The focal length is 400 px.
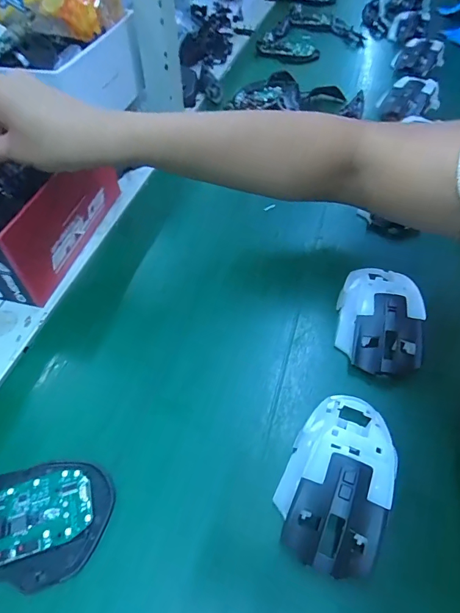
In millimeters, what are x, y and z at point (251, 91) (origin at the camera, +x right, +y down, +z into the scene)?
(33, -335, 622)

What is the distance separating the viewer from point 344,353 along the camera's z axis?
1.109 feet

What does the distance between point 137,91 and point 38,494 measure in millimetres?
524

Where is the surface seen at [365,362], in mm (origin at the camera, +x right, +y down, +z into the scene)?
(108, 45, 317)

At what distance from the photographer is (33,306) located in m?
0.374

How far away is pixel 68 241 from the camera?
394mm

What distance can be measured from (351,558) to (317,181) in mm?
281

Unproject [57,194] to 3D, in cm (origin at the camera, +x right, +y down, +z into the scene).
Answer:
(-16.4, -10.6, 37.4)

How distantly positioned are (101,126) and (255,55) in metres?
0.565

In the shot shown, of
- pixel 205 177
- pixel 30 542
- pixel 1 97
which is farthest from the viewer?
pixel 205 177

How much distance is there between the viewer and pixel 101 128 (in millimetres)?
309

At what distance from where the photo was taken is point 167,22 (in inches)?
18.93

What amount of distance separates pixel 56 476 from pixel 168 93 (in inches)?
19.73

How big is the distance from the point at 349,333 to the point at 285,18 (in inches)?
30.84

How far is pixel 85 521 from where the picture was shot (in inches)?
10.03

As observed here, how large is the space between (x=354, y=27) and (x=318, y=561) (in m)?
0.903

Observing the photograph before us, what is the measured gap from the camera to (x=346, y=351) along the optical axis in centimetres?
33.5

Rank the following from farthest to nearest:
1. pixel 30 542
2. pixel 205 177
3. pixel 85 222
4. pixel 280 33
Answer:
pixel 280 33 → pixel 85 222 → pixel 205 177 → pixel 30 542

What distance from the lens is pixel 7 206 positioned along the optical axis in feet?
1.415

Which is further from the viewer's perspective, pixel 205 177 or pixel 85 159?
pixel 205 177

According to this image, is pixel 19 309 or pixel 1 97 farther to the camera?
pixel 19 309

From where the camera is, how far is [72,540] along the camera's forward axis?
0.249 metres
